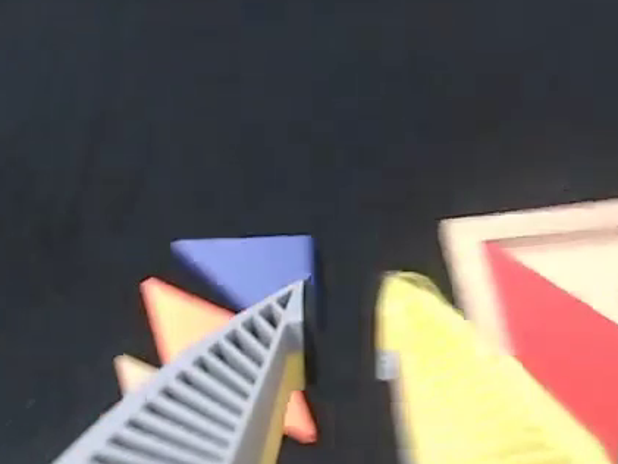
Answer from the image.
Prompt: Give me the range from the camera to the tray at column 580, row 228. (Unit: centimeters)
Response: 23.9 cm

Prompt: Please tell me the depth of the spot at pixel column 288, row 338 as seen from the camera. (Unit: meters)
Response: 0.115 m

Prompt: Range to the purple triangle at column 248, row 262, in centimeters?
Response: 22.5 cm

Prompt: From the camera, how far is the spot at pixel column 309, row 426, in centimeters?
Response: 20.8 cm

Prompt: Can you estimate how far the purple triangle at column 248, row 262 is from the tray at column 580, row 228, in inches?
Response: 4.7 in

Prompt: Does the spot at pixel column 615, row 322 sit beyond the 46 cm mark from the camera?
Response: nope

